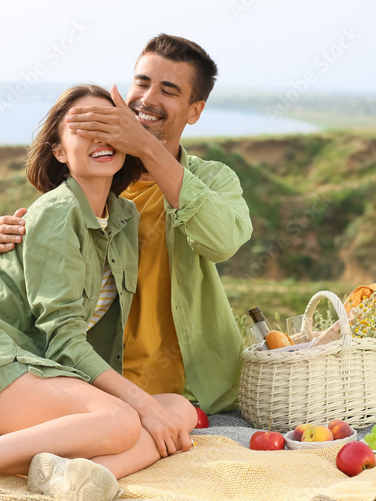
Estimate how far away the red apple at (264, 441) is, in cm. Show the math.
Edge pixels: (250, 440), (284, 440)
Actual span ≈ 15.5 cm
Span in pixels = 284 − 250 = 34 px
Focal length ≈ 720 px
Depth = focal length × actual span ÷ span in pixels = 720 × 15.5 ÷ 34 = 328.2 cm
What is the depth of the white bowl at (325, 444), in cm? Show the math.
Edge pixels: (285, 440), (357, 437)
Actual span ≈ 32.1 cm
Span in pixels = √((357 − 285)² + (440 − 437)²) = 72 px
Depth = focal length × actual span ÷ span in pixels = 720 × 32.1 ÷ 72 = 321.0 cm
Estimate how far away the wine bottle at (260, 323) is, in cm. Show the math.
Edge pixels: (251, 307), (266, 334)
Actual span ≈ 16.4 cm
Span in pixels = √((266 − 251)² + (334 − 307)²) = 31 px
Depth = focal length × actual span ÷ span in pixels = 720 × 16.4 ÷ 31 = 380.9 cm
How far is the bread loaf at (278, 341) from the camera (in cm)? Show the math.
Edge pixels: (265, 343), (292, 343)
Actual span ≈ 13.7 cm
Span in pixels = 292 − 265 = 27 px
Depth = focal length × actual span ÷ span in pixels = 720 × 13.7 ÷ 27 = 365.3 cm
